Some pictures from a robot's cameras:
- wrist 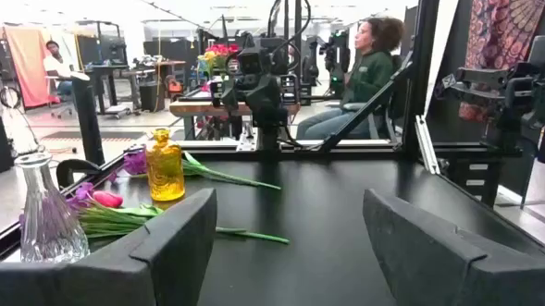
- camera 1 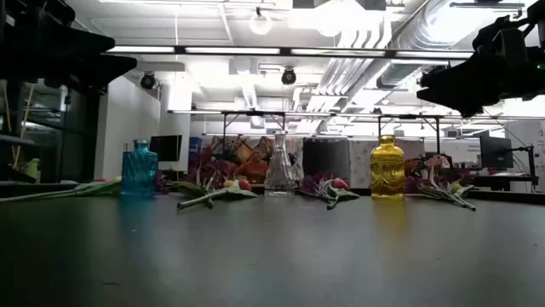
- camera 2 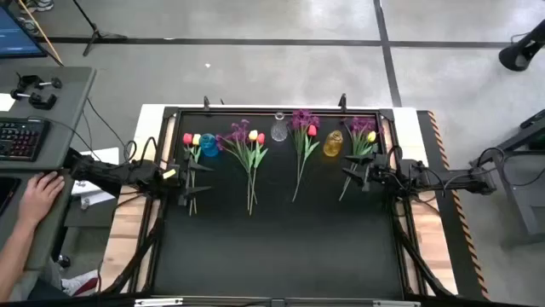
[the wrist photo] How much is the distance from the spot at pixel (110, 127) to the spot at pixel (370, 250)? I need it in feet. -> 14.1
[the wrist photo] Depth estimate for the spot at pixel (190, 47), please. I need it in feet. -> 15.4
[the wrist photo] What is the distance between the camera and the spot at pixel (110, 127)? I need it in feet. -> 13.1
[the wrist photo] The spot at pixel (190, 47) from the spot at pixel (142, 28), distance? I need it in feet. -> 2.5
